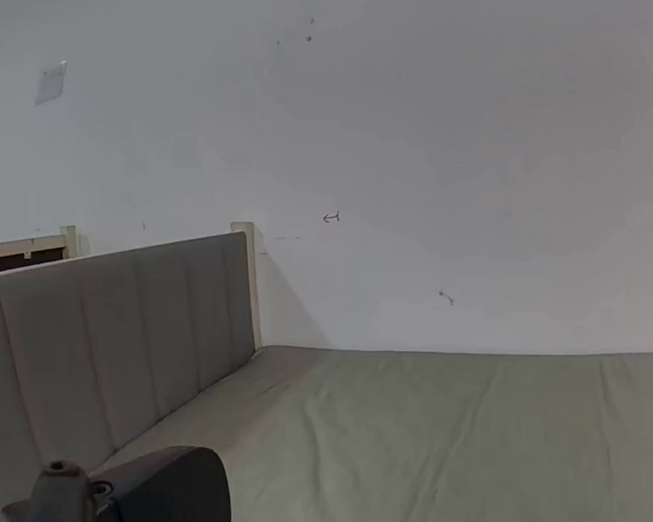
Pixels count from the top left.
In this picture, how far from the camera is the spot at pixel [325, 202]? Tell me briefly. 1.22 m from the camera.
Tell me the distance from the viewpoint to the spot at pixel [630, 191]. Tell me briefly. About 0.92 m from the camera.
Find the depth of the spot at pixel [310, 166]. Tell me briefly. About 1.22 m.
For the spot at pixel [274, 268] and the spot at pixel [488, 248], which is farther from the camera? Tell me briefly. Looks like the spot at pixel [274, 268].
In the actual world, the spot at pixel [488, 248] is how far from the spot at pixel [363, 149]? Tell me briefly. Best guess: 0.45 m.
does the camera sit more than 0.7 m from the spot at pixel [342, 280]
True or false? true
